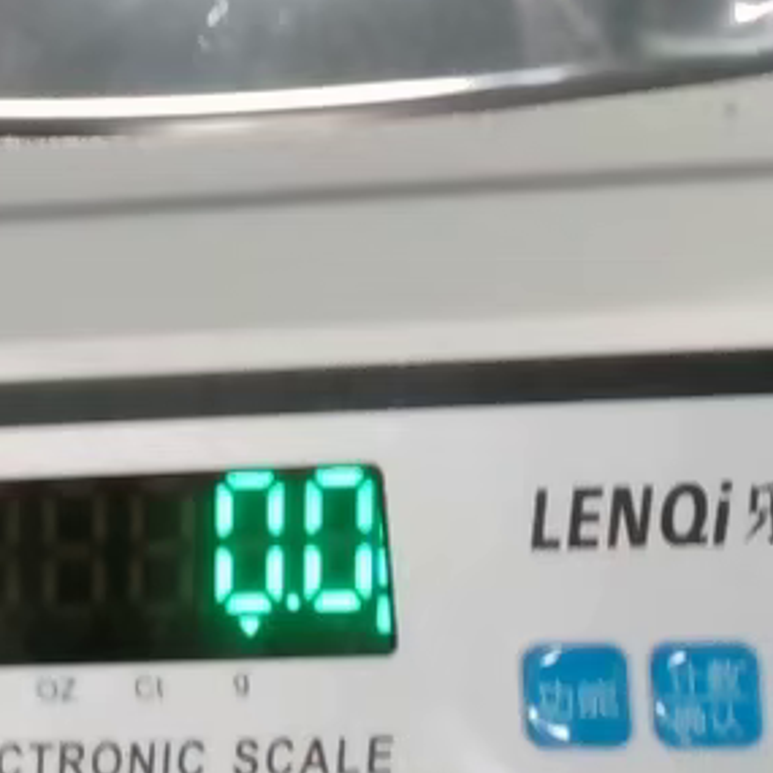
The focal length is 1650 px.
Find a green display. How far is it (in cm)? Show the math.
Location: (253, 562)
Opposite edges: (101, 477), (107, 659)
Size in the image = sqrt((107 - 101)^2 + (659 - 477)^2) = 182 px
Real size ≈ 2.4 cm
Depth = focal length * real size / size in the image = 1650 * 2.4 / 182 = 21.8 cm
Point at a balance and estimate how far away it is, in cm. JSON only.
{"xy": [337, 454], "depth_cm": 21.1}
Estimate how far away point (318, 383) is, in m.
0.210
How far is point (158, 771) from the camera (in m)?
0.216
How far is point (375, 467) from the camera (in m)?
0.210
